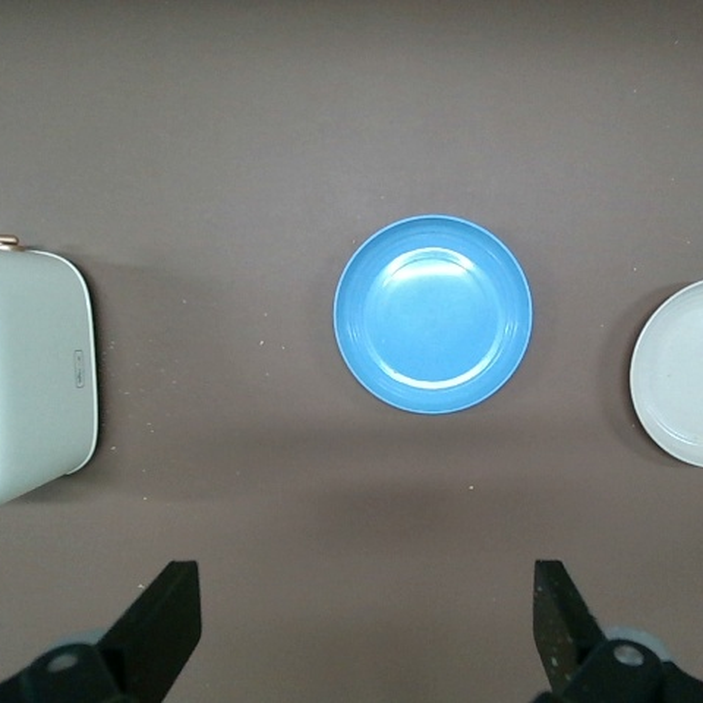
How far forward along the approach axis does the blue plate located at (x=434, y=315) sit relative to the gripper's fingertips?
42.9 centimeters
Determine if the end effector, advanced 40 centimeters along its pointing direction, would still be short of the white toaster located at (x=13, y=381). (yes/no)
no
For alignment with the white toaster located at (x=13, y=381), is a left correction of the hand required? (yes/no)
yes
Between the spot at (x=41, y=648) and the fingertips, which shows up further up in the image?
the fingertips
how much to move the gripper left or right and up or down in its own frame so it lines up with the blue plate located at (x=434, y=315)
right: 4.0 centimeters; up: 6.8 centimeters
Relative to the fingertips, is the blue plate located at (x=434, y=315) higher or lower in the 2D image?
higher
